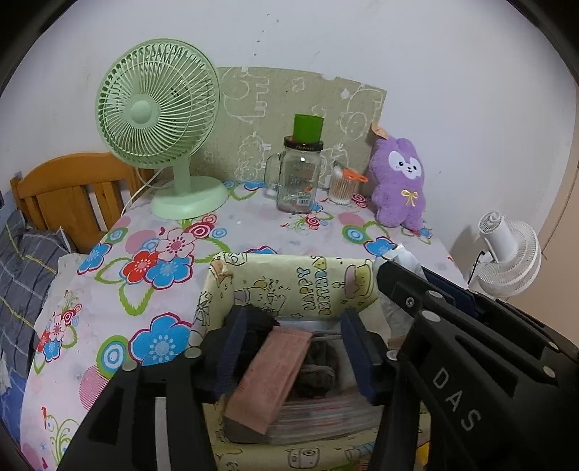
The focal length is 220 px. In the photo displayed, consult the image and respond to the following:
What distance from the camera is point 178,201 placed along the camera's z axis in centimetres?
38.3

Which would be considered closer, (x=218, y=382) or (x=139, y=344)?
(x=218, y=382)

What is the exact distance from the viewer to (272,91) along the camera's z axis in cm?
39.0

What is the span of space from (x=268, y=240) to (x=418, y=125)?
18.46 inches

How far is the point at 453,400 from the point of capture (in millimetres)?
33

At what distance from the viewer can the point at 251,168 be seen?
50.7cm

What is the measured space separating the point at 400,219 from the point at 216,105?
1.307 ft

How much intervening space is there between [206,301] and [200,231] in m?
0.246

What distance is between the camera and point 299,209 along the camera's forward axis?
0.420 metres

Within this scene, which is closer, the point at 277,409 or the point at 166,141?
the point at 277,409

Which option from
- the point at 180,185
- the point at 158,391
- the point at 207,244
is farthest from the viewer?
the point at 180,185

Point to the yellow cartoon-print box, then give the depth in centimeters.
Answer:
(318, 286), 20.0 centimeters

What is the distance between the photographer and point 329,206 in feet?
1.545

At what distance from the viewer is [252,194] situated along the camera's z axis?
47.5 centimetres

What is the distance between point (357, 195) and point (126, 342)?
0.558 meters

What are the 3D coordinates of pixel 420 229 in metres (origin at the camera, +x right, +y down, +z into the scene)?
(0.301, -0.056, 0.458)

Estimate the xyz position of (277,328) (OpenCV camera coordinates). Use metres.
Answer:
(-0.013, 0.066, 0.188)

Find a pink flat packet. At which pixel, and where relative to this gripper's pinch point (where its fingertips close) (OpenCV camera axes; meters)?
(271,376), offset (-0.015, 0.061, 0.024)

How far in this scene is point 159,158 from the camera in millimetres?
277
